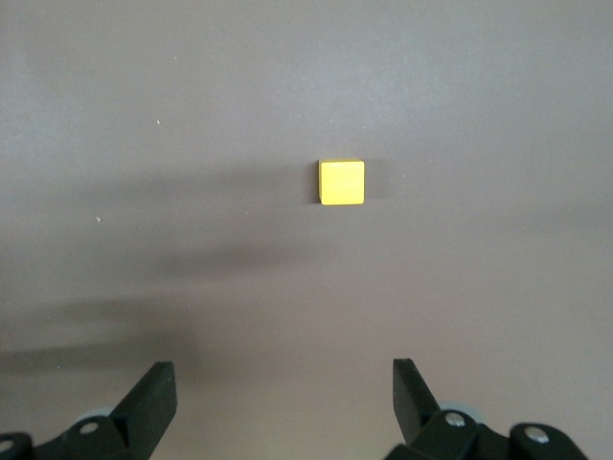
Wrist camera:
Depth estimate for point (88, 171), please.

18.2 inches

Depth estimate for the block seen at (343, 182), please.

16.9 inches

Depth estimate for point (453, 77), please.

17.5 inches

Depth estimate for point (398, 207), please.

19.1 inches

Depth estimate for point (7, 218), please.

18.7 inches

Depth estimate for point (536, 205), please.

19.2 inches

